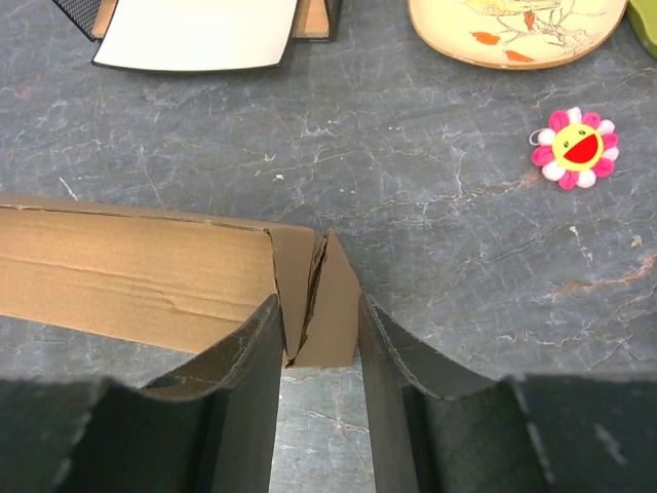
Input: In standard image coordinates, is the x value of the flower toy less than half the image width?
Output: No.
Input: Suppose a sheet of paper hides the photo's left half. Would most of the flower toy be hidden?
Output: No.
